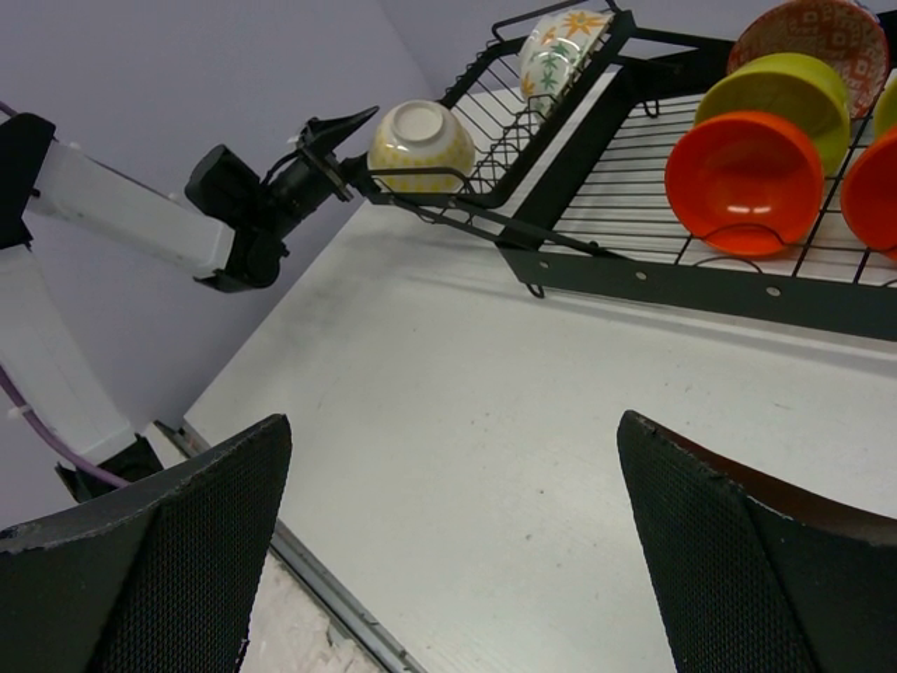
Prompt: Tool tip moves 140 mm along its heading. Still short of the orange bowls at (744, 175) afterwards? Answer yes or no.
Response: yes

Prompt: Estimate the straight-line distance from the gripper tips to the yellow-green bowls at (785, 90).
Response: The yellow-green bowls at (785, 90) is 389 mm away.

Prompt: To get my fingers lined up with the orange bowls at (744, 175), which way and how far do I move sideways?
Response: 218 mm right to line up with the orange bowls at (744, 175).

